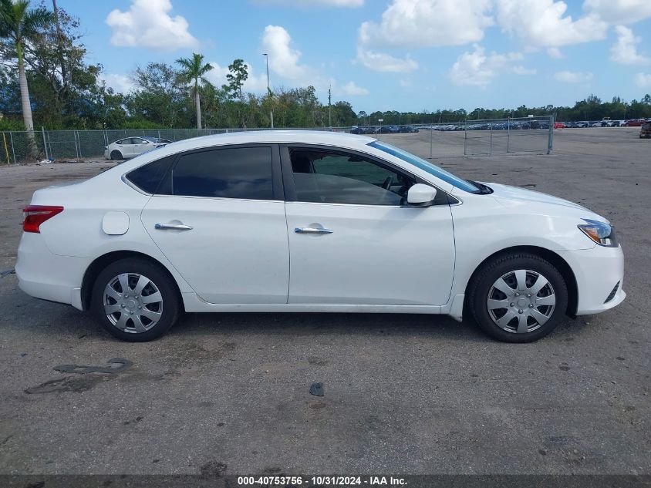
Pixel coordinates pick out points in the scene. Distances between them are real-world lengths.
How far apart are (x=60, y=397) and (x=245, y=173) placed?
2.09 m

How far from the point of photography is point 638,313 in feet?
15.9

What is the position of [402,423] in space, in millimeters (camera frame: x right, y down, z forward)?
(456, 1068, 3195)

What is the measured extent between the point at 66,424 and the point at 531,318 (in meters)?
3.35

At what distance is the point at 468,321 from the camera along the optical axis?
15.5 feet

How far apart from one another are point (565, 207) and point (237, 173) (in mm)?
2706

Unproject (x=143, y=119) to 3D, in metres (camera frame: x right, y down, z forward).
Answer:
(-16.91, -11.64, 50.07)

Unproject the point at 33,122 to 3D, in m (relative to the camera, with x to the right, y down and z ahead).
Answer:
(-21.36, -8.92, 39.36)

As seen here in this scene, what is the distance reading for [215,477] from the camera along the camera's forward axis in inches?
108

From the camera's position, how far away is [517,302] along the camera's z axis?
4171mm

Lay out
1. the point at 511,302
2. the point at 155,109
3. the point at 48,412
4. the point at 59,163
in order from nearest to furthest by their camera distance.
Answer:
1. the point at 48,412
2. the point at 511,302
3. the point at 59,163
4. the point at 155,109

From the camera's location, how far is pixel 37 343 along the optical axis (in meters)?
4.48

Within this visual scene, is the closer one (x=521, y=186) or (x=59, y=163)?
(x=521, y=186)

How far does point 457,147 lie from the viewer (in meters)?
34.3

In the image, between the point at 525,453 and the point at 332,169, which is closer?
the point at 525,453

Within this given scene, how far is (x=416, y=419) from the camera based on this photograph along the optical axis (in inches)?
127

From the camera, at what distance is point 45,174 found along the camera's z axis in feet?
77.0

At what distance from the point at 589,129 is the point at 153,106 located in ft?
194

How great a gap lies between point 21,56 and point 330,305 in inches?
1321

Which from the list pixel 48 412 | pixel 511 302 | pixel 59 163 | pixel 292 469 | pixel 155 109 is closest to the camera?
pixel 292 469

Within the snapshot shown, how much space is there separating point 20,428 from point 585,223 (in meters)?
4.19

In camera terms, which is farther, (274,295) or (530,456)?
(274,295)

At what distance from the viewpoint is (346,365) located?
397 centimetres
